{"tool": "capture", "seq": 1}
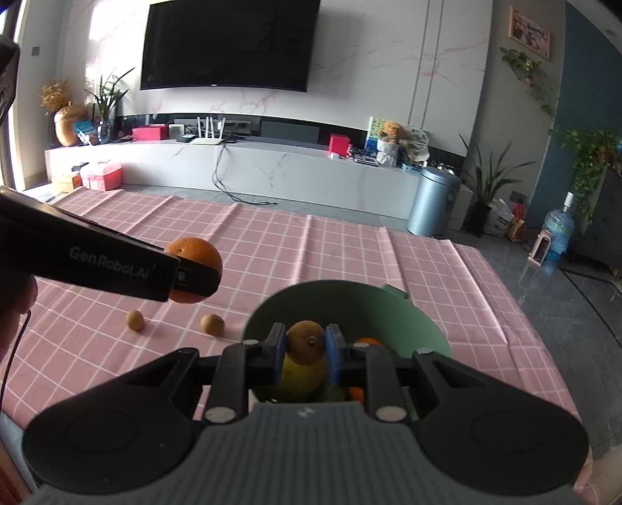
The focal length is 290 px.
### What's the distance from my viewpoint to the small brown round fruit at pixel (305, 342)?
About 0.5 feet.

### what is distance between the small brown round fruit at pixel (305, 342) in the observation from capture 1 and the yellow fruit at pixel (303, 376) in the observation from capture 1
About 0.3 feet.

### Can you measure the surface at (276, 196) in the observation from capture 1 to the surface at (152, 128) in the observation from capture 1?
About 3.4 feet.

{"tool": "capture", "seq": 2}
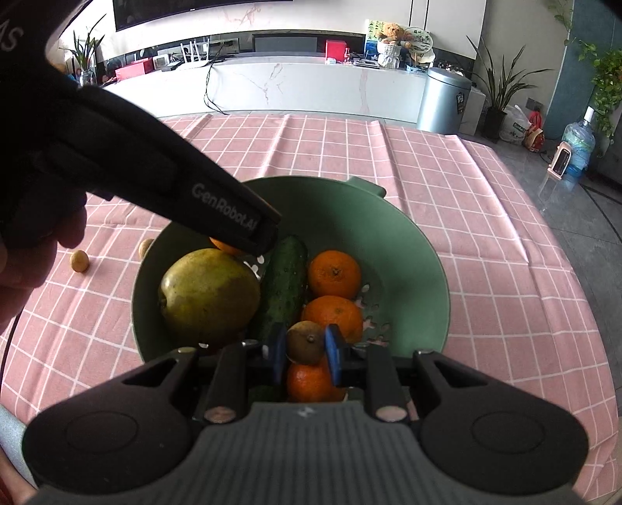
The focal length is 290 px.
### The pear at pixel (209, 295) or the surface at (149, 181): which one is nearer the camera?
The surface at (149, 181).

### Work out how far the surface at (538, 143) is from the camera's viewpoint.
About 4.8 feet.

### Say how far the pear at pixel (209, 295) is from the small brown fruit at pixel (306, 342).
About 0.2 feet.

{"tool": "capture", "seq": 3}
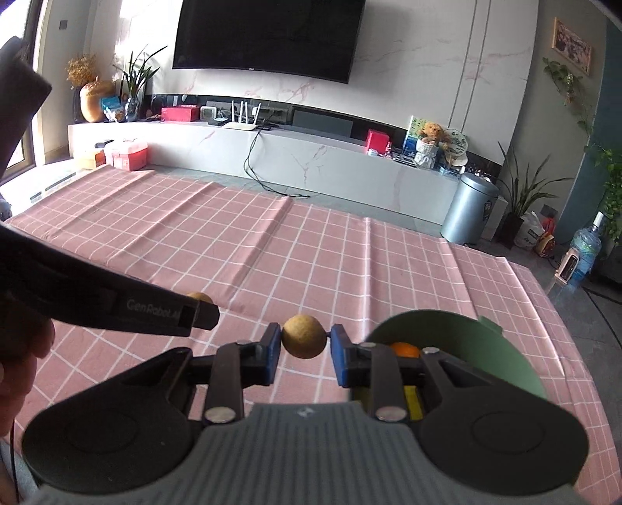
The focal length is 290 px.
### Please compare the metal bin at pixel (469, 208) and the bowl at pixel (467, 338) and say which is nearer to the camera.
The bowl.

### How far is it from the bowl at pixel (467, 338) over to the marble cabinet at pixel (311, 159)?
About 5.0 feet.

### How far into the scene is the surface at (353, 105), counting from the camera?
About 5.3 feet.

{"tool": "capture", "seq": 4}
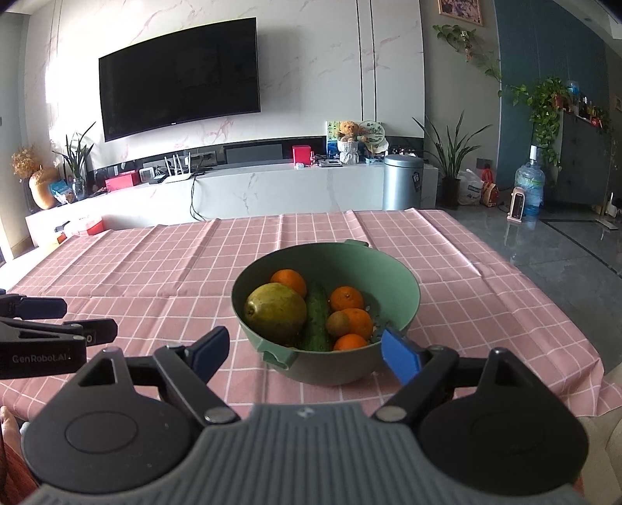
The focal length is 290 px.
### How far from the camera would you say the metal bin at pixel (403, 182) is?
About 5.1 feet.

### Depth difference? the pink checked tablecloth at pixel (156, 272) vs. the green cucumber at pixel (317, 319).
About 0.6 feet.

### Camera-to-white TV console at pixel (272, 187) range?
About 5.8 feet.

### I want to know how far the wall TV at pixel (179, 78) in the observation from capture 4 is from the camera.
About 4.9 feet.

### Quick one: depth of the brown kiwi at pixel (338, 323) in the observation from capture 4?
About 0.9 feet.

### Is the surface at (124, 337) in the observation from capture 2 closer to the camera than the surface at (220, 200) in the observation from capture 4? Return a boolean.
True

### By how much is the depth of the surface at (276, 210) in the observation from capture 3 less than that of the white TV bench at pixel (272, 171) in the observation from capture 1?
3.9 feet.

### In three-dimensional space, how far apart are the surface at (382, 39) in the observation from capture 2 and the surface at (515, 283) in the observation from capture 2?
About 5.5 feet.

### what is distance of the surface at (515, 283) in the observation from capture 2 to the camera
About 0.9 feet.

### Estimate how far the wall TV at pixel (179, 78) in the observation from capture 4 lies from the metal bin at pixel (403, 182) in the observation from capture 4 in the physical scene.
About 5.2 feet.

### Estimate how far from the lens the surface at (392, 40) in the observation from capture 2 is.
About 4.1 feet.

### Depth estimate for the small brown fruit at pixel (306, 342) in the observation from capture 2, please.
About 0.4 feet.

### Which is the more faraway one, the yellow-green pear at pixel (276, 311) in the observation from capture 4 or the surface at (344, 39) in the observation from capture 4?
The surface at (344, 39) in the observation from capture 4.

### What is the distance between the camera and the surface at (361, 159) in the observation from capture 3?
About 5.2 feet.

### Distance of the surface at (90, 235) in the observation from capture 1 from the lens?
About 0.2 feet.

